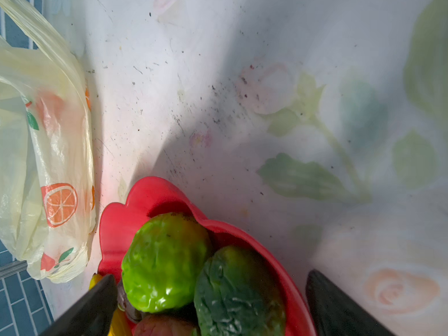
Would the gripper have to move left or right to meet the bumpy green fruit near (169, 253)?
Left, judging by the image.
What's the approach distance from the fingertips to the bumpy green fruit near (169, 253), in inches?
Looks like 1.1 in.
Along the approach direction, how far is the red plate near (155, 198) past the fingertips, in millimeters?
Approximately 70 mm.
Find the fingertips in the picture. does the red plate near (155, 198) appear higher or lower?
The red plate near (155, 198) is higher in the picture.
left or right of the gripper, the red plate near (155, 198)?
Pretty sure it's left.
